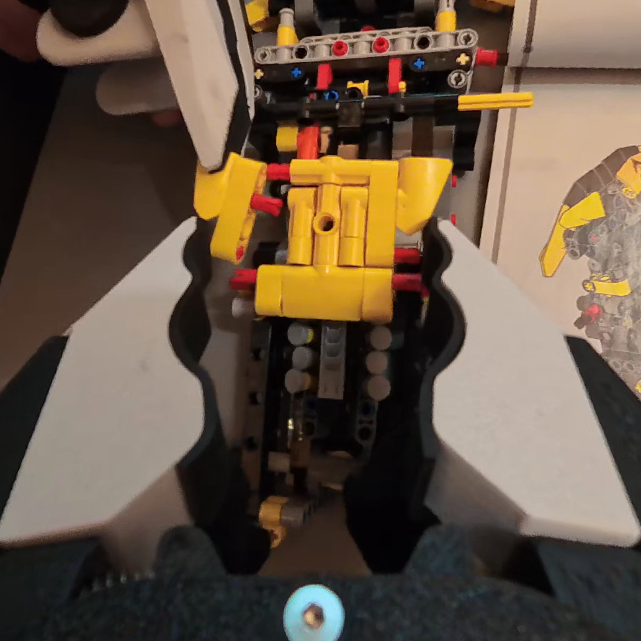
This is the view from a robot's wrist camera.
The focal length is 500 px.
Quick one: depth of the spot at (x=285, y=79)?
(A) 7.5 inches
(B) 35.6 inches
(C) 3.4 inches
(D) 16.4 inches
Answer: (A) 7.5 inches
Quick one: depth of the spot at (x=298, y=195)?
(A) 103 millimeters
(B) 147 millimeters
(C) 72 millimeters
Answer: (B) 147 millimeters
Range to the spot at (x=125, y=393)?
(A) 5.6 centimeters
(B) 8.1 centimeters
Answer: (B) 8.1 centimeters
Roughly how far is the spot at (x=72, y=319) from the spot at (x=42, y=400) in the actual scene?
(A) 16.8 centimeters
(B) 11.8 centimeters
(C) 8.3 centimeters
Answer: (A) 16.8 centimeters
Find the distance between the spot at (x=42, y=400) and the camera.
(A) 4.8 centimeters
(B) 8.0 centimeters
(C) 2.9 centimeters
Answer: (B) 8.0 centimeters
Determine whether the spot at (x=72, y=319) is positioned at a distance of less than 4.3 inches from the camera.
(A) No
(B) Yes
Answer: (A) No
